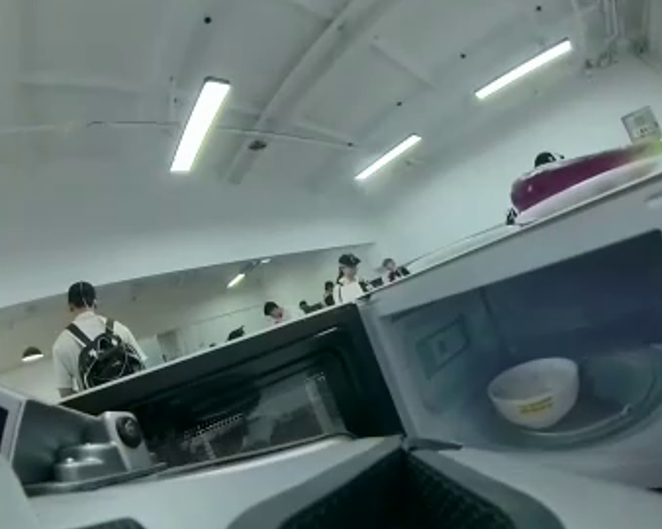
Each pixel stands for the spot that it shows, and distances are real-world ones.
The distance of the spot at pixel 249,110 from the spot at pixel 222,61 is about 0.8 m.
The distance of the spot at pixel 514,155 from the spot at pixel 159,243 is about 5.0 m.
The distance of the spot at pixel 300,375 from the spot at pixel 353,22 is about 3.3 m.
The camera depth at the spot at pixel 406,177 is 4.9 m.
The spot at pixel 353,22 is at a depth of 2.5 m.
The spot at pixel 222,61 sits 2.7 m from the camera.
